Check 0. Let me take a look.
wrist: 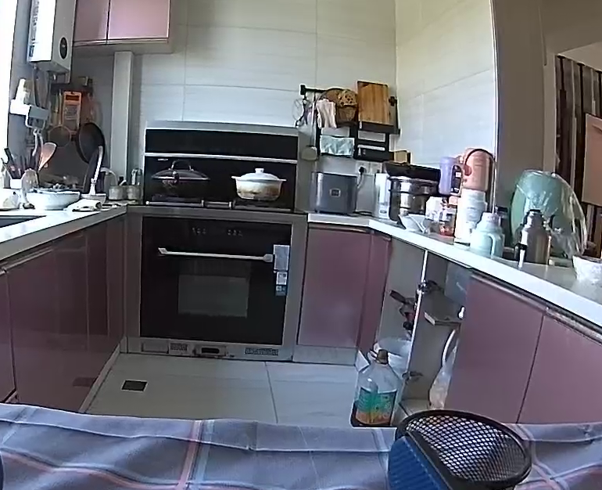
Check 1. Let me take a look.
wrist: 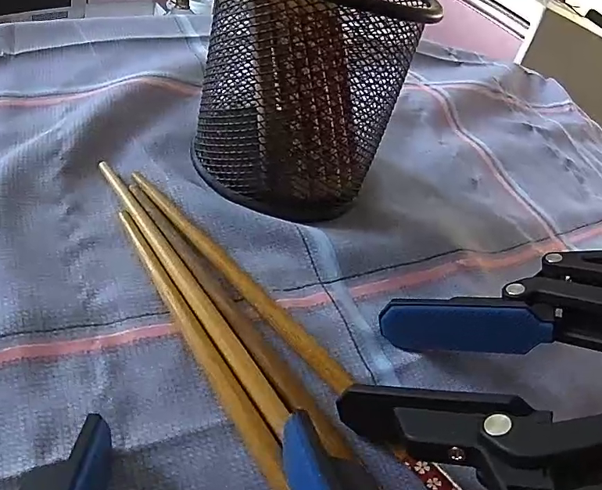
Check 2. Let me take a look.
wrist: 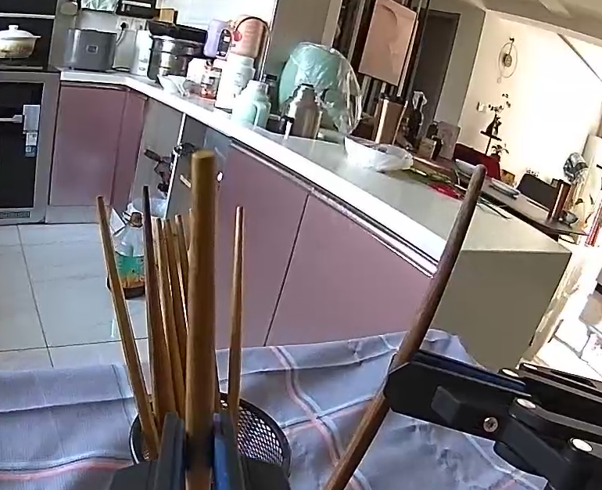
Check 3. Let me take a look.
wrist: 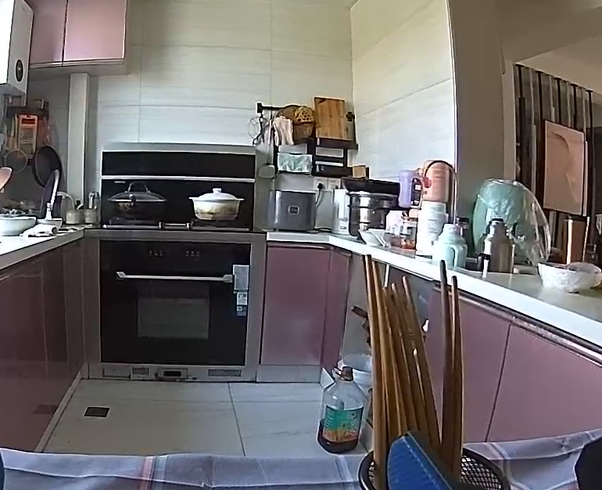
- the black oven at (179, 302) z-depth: 2.32 metres
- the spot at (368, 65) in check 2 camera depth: 3.65 metres
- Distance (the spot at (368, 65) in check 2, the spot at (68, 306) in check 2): 2.98 metres
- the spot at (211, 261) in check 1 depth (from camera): 0.16 metres
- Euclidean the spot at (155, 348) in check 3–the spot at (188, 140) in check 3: 1.25 metres
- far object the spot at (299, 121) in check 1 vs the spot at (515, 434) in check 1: the spot at (299, 121) in check 1
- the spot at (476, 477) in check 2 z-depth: 0.40 metres
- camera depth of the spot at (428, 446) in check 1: 0.11 metres
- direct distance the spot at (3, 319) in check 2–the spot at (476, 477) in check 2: 1.59 metres
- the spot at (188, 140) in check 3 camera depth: 2.78 metres
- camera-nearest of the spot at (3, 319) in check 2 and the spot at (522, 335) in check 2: the spot at (522, 335) in check 2
